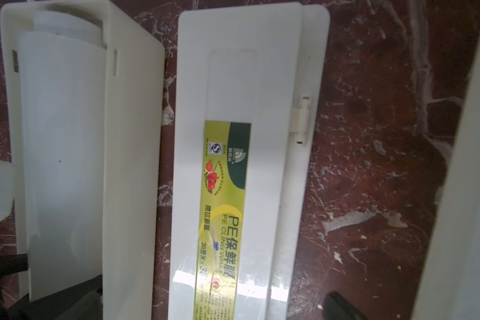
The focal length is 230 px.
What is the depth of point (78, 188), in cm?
15.4
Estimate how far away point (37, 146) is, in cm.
14.9
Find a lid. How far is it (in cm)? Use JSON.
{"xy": [272, 117], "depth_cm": 13.5}
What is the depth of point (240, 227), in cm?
15.1
